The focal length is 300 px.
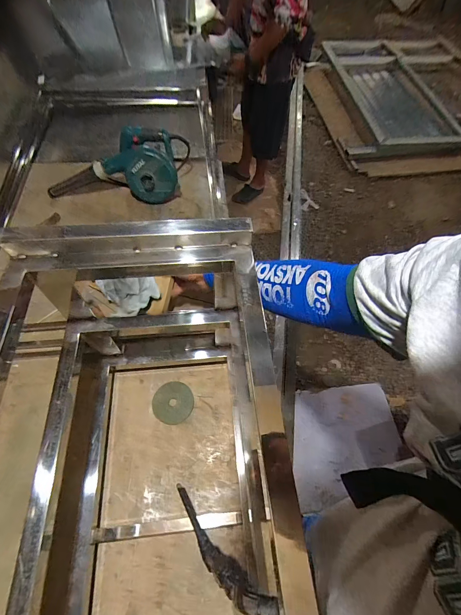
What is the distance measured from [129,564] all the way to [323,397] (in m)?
1.138

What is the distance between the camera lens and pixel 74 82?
3.706ft

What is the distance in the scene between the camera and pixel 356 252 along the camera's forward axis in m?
2.044

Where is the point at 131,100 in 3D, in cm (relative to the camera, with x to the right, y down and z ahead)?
(-33.9, -71.1, 101.9)

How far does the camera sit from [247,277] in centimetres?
35.7

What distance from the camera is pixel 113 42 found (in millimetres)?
1819

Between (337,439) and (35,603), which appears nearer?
(35,603)

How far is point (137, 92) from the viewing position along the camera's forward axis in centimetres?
102.1

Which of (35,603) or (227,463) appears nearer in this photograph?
(35,603)

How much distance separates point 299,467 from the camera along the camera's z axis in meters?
1.283

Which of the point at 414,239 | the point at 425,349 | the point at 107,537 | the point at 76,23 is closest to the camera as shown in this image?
the point at 425,349

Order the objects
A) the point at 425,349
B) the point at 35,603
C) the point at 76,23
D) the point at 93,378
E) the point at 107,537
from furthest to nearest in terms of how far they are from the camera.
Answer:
the point at 76,23, the point at 93,378, the point at 107,537, the point at 35,603, the point at 425,349

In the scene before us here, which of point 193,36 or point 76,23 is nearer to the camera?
point 193,36

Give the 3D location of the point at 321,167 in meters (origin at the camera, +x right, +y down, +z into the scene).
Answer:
(0.731, -1.125, 2.397)

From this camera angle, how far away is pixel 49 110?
1.019 meters

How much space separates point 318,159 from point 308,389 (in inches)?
75.85

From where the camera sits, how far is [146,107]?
1.057 metres

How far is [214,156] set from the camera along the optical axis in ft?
3.449

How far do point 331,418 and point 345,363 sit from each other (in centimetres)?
30.5

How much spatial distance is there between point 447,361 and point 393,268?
11.5cm

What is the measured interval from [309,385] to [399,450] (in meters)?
0.448

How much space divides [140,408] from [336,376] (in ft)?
3.776

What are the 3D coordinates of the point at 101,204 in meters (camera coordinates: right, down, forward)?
(-0.381, -0.305, 0.877)
